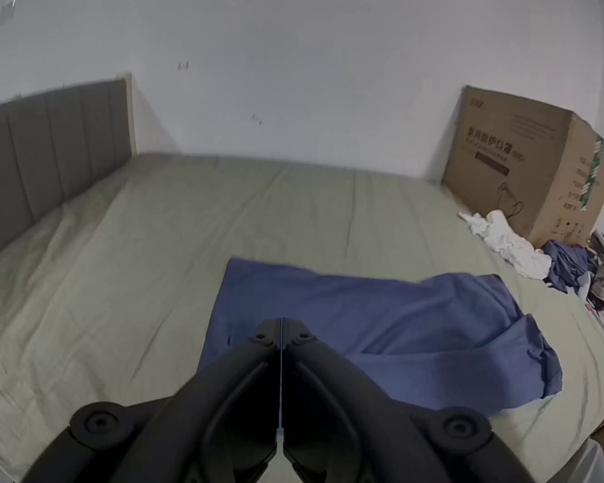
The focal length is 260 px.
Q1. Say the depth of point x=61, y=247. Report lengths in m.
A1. 0.417

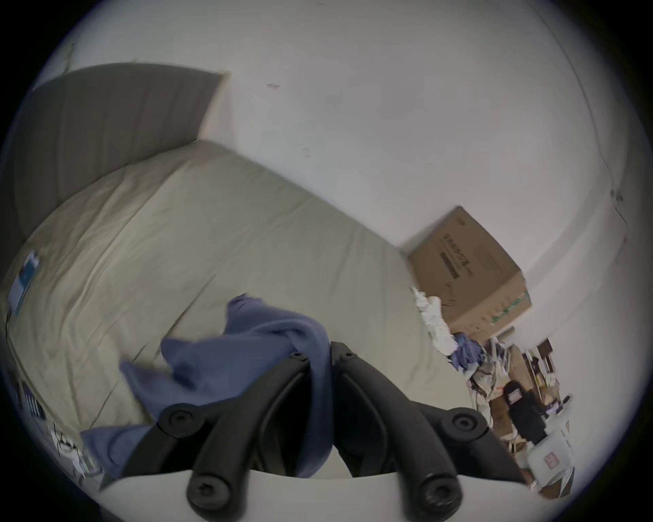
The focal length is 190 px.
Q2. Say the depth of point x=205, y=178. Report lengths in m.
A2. 0.572

